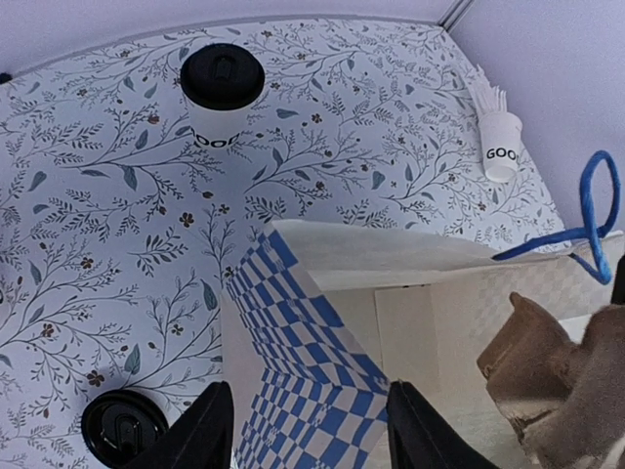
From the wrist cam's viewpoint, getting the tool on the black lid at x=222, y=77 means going up.
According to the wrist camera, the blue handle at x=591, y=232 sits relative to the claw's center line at 5.1 cm up.
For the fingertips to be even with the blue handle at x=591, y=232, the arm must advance 1.2 cm.
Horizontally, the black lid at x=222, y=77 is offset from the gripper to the left.
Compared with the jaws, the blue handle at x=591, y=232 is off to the right.
